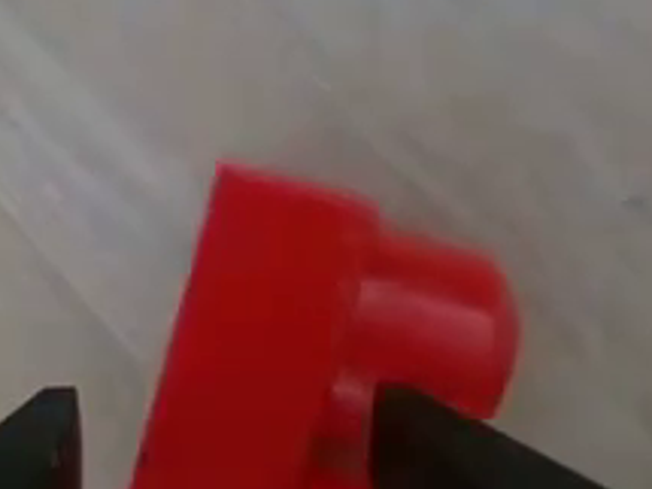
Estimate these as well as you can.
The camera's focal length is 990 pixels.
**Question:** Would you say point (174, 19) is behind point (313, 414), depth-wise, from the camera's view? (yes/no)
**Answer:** yes

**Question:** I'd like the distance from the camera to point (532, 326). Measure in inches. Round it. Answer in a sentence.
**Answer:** The image puts point (532, 326) at a depth of 6 inches.

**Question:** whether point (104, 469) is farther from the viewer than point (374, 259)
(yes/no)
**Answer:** yes

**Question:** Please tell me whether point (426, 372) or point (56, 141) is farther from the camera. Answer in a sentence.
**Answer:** Of point (426, 372) and point (56, 141), the more remote from the camera is point (56, 141).

